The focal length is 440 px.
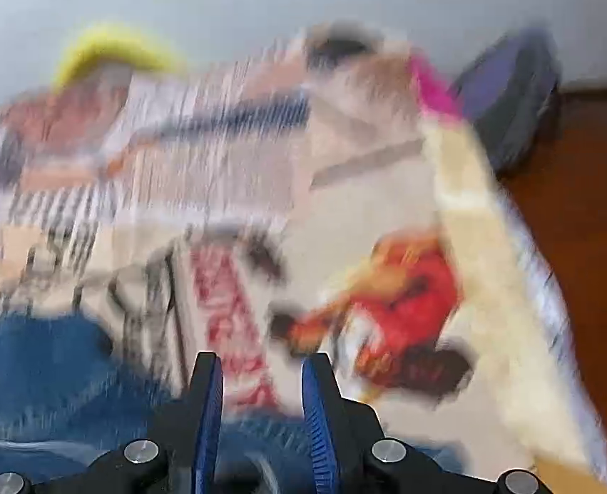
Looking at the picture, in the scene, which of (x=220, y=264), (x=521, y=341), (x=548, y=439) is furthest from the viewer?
(x=220, y=264)

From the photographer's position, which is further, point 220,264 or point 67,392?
point 220,264

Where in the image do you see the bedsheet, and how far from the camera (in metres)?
[195,186], 0.429 metres

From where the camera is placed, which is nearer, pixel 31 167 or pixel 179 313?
pixel 179 313

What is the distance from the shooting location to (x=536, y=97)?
985 millimetres

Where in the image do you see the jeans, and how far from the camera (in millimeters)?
(17, 395), 189 millimeters

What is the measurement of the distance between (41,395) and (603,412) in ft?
2.846

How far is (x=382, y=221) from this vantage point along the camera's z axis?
404mm

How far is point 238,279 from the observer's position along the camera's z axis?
350 mm

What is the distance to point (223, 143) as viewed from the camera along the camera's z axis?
44.3cm

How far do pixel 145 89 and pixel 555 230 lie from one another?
95.0 cm

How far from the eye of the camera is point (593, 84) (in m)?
1.326

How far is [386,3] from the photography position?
108.3 centimetres

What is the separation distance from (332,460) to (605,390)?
33.93 inches

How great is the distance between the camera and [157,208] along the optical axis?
415 millimetres

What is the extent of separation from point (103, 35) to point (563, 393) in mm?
1246

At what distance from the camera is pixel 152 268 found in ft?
1.116

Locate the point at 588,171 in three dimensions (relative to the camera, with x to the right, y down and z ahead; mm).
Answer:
(848, -224, 1089)

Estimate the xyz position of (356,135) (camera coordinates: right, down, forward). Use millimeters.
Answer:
(57, -117, 453)
